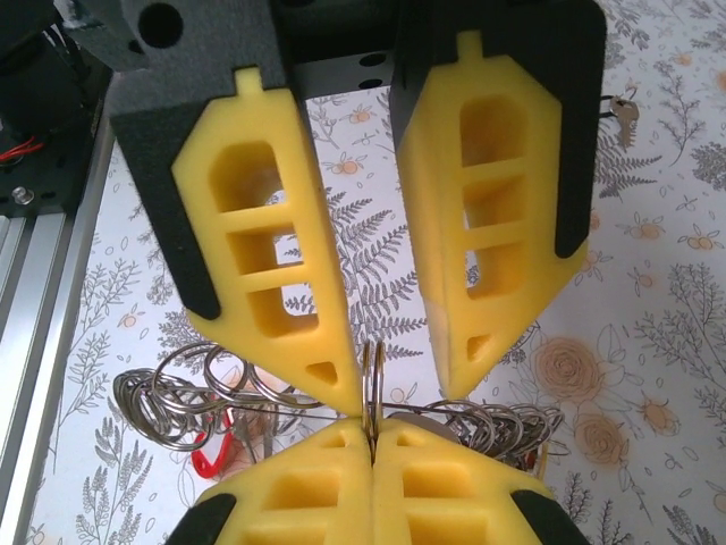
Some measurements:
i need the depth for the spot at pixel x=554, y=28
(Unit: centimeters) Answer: around 6.5 cm
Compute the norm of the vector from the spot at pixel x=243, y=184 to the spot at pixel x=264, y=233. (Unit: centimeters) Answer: around 0.9 cm
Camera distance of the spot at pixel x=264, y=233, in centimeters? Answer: around 8.0 cm
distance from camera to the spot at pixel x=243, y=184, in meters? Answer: around 0.079 m
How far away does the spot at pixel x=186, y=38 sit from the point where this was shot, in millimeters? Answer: around 63 mm
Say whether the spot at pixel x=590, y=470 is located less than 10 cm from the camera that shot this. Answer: no
